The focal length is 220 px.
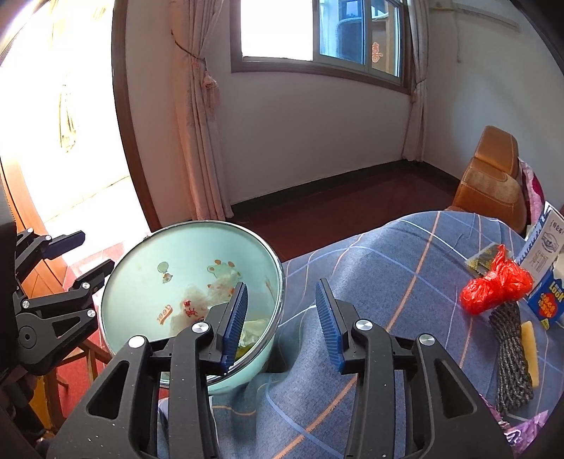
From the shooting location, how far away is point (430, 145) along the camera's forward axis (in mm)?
1805

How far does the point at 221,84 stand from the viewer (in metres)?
0.815

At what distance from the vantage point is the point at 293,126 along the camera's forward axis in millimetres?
1155

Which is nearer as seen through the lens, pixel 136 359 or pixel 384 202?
pixel 136 359

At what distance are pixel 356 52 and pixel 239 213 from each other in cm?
146.8

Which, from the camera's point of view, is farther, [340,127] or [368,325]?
[340,127]

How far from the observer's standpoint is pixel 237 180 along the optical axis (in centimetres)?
116.0

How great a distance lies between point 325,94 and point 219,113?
2.251 ft

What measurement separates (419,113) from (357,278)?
7.459 ft

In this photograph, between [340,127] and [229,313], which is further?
[340,127]

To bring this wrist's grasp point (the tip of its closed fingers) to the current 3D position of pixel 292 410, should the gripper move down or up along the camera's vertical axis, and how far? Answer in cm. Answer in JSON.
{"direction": "down", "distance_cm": 7.8}

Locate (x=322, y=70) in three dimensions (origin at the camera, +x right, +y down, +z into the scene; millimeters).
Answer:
(264, -968, 1029)

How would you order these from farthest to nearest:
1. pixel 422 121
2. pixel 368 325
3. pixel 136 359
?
pixel 422 121 → pixel 368 325 → pixel 136 359

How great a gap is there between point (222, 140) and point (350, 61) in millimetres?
1105

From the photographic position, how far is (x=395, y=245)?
22.4 centimetres

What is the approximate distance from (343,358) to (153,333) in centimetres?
30.2

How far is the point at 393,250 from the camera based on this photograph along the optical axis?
0.715 feet

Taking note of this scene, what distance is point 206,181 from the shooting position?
0.914 meters

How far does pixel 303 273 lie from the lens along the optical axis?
0.292m

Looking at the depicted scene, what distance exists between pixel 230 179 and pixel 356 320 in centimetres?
113.0

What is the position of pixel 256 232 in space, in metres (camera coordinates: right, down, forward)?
(-0.125, 0.005, 1.216)

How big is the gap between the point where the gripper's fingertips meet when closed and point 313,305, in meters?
0.079

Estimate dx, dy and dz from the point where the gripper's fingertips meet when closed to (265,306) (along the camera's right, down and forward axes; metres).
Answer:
(-0.019, 0.066, 0.157)

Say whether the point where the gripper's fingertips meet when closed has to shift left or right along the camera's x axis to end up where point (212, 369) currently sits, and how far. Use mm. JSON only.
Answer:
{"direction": "left", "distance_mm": 25}

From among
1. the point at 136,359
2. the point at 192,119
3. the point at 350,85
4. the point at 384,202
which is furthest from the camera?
the point at 384,202

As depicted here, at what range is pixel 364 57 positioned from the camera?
116.4cm

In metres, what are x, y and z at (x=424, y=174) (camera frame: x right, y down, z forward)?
(1.625, -0.629, 1.968)
